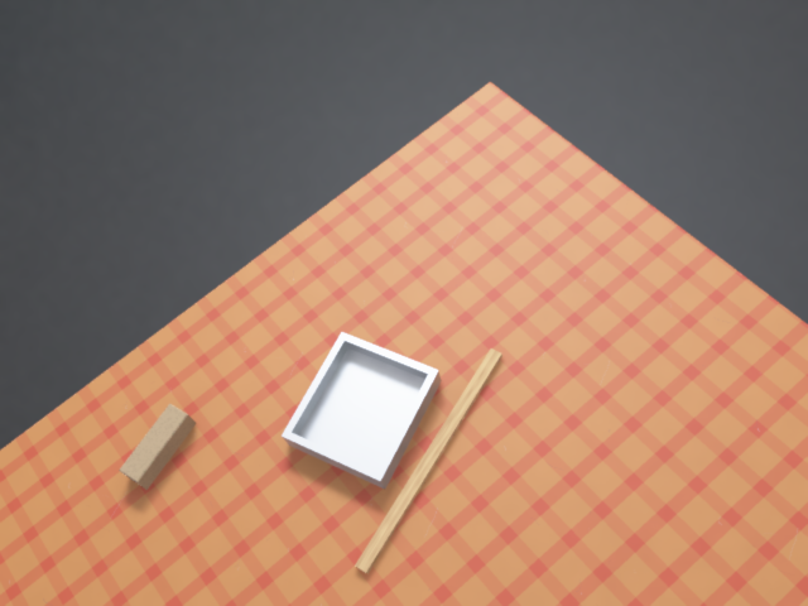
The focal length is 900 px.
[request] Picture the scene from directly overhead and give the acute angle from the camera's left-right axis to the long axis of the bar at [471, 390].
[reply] 57 deg
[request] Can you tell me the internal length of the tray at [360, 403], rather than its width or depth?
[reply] 8 cm
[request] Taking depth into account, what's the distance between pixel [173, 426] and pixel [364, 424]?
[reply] 13 cm
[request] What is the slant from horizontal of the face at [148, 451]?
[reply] 1 deg
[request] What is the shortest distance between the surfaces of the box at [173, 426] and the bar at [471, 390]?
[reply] 16 cm
